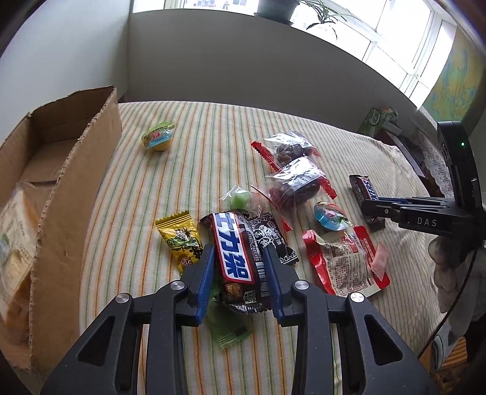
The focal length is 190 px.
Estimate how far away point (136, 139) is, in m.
0.187
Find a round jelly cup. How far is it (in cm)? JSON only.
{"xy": [159, 138], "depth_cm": 16.8}
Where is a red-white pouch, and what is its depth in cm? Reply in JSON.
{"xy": [343, 264], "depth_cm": 13.1}
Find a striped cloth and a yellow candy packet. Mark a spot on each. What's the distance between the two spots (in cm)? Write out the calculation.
Striped cloth: at (182, 170), depth: about 17.2 cm
Yellow candy packet: at (179, 240), depth: about 12.5 cm
Offset across the image: about 5.8 cm
Depth offset = 17.2 - 12.5 = 4.7 cm
Straight-line distance = sqrt(offset across the image^2 + depth offset^2) = sqrt(5.8^2 + 4.7^2) = 7.5 cm
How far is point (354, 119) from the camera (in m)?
0.753
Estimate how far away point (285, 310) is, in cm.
6.8
